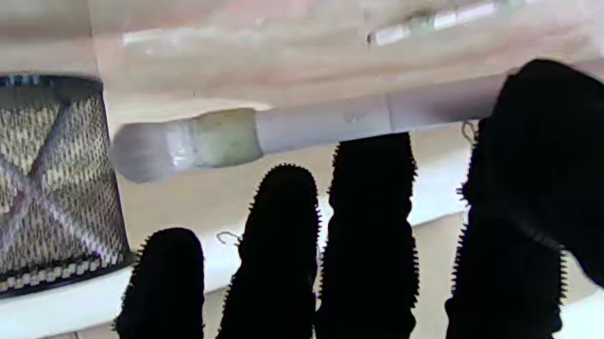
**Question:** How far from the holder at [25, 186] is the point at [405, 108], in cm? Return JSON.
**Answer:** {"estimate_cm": 21.1}

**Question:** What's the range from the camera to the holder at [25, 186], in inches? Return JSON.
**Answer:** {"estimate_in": 10.1}

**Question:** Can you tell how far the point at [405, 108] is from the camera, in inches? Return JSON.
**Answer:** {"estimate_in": 4.3}

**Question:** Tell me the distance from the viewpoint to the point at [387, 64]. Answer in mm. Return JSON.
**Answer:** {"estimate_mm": 371}

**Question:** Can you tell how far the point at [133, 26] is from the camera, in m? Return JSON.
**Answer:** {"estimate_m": 0.207}

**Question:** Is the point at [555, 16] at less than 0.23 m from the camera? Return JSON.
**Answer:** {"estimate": false}

